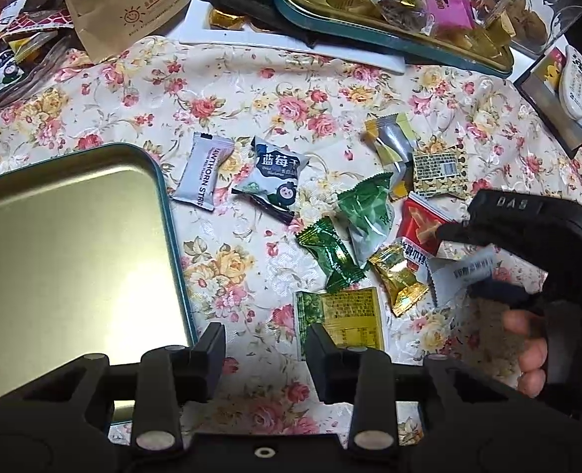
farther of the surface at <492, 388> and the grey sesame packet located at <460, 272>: The grey sesame packet located at <460, 272>
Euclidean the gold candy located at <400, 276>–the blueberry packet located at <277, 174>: 12.1 centimeters
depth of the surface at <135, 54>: 30.0 centimeters
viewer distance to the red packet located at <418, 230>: 29.4 centimeters
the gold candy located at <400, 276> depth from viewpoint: 27.3 centimeters
